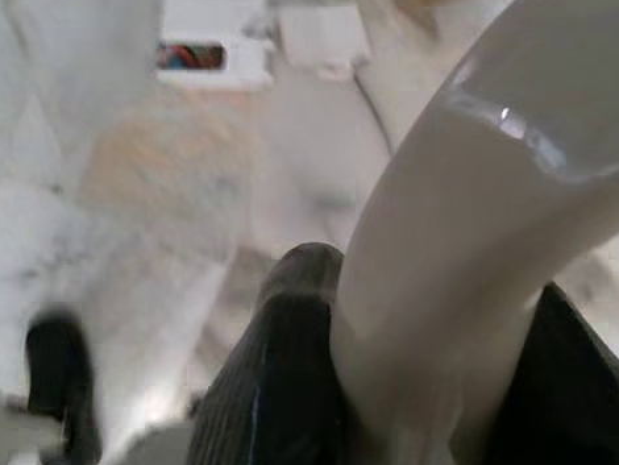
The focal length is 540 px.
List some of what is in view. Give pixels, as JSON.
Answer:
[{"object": "curved cream handle", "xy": [524, 198]}]

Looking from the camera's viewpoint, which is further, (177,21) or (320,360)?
(177,21)

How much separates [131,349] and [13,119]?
327 millimetres

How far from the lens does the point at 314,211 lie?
655mm

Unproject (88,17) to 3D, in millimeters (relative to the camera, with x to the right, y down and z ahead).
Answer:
(-282, -275, 682)

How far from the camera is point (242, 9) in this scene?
0.65 m

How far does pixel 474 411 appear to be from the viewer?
61 mm

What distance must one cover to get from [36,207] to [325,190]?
36.2cm

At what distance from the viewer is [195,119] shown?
0.67 metres

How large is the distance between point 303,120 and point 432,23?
0.20 meters

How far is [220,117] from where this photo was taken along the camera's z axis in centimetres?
66.6

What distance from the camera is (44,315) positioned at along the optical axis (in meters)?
0.65

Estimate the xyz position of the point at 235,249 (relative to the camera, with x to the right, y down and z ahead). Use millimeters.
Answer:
(-91, 21, 654)

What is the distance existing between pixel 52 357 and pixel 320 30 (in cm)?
51.2

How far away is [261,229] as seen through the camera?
0.66 m

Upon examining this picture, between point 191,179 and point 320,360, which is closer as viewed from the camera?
point 320,360

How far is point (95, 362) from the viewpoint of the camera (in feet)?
2.13
